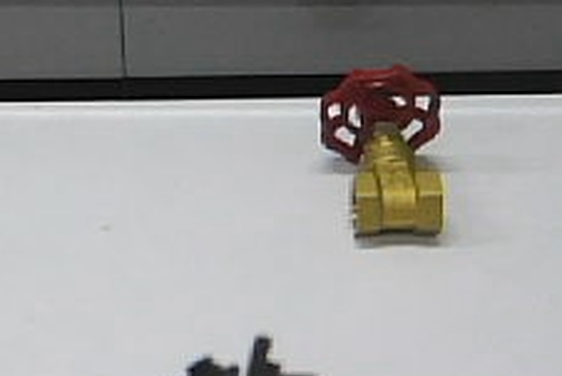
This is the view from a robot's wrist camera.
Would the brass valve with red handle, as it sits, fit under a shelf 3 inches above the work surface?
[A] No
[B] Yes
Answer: B
